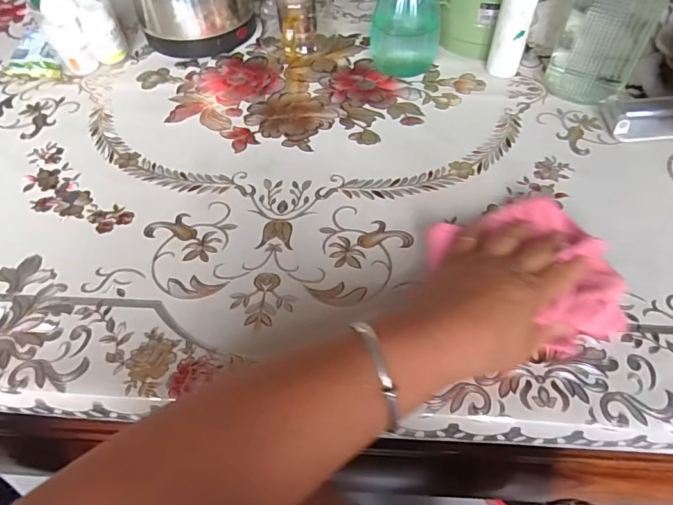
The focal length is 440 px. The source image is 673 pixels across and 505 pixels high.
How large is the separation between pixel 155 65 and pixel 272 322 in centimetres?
41.2

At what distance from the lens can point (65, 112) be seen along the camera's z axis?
1.693 ft

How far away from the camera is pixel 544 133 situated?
465 millimetres

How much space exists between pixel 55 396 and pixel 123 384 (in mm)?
49

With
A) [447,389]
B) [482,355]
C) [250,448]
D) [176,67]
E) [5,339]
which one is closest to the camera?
[250,448]

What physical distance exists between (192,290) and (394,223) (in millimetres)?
184

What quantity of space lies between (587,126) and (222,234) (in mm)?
399

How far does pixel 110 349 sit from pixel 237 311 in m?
0.10

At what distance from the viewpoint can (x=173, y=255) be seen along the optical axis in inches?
15.37

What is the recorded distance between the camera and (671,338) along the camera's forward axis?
1.069 feet

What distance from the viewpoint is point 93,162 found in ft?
1.52

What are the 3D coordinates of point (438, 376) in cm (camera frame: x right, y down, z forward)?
(6.1, 7.3, 26.2)

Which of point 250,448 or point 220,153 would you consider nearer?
point 250,448

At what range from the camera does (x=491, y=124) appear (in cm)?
47.5

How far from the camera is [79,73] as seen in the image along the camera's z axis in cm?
56.1

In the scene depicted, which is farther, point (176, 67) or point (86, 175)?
point (176, 67)

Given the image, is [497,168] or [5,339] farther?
[497,168]

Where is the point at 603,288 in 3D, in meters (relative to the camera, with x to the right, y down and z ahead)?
(0.205, 0.027, 0.335)

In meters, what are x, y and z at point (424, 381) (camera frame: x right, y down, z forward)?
(0.052, 0.076, 0.260)

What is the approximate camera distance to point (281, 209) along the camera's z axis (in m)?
0.42

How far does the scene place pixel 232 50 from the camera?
0.58 m

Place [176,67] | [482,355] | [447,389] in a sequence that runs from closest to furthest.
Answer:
[482,355] → [447,389] → [176,67]

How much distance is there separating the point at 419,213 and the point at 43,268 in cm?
33.4
